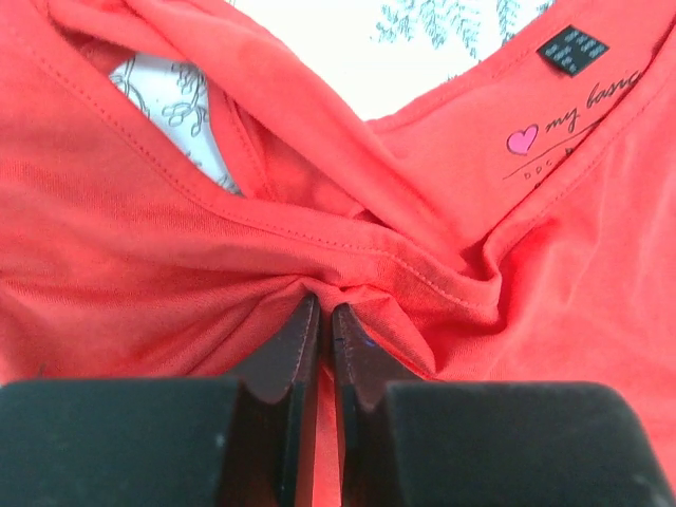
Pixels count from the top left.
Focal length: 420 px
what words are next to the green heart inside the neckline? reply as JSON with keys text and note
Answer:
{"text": "my basic", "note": "the heart is pink, not green"}
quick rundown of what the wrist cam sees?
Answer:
Two dark gripper fingers come in from the bottom edge and meet at a bunched fold of a red garment. The garment fills most of the view, with its neckline and inside print showing at upper right. White fabric with a plant print shows behind it at the top.
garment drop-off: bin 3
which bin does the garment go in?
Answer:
Bin 3
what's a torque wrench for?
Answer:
It tightens a bolt or nut to a set torque.
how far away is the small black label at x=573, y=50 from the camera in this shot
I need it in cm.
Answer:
roughly 14.5cm
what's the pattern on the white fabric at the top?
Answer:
It has a print of leafy sprigs in blue-grey tones.
